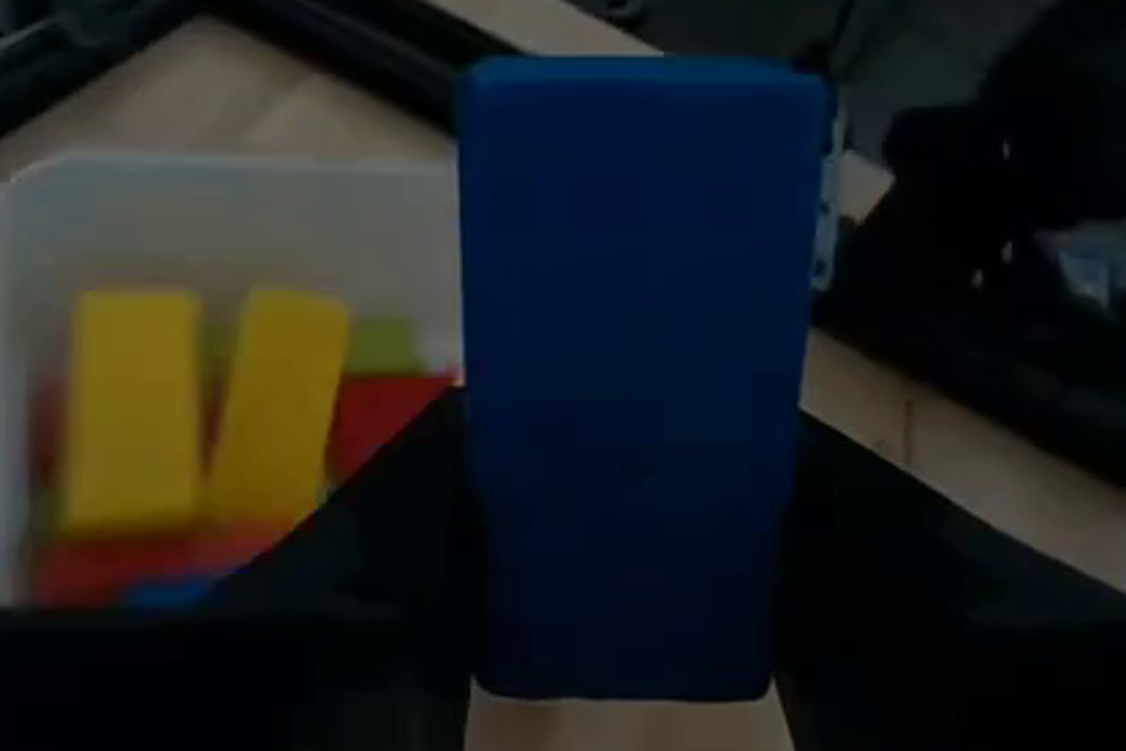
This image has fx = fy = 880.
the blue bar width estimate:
3.0 cm
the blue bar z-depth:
7.8 cm
